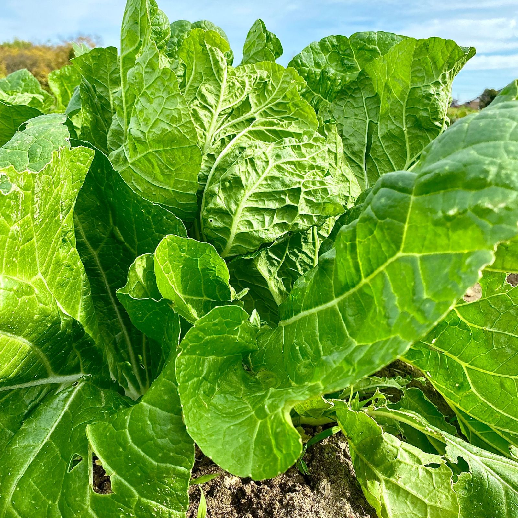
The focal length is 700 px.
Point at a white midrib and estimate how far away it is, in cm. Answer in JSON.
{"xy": [115, 309], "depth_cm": 65.0}
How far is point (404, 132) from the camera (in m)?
0.73
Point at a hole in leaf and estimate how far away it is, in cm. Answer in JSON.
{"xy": [100, 478], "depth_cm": 59.7}
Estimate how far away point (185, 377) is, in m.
0.50
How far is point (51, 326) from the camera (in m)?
0.55
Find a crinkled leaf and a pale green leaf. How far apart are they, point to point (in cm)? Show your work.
Crinkled leaf: pixel (121, 241), depth ~ 63.7 cm
Pale green leaf: pixel (397, 105), depth ~ 72.7 cm
Gap in the image plane ~ 30.3 cm
Depth gap = 72.7 - 63.7 = 9.0 cm
Straight-line distance = sqrt(gap in the image plane**2 + depth gap**2) = sqrt(30.3**2 + 9.0**2) = 31.6 cm
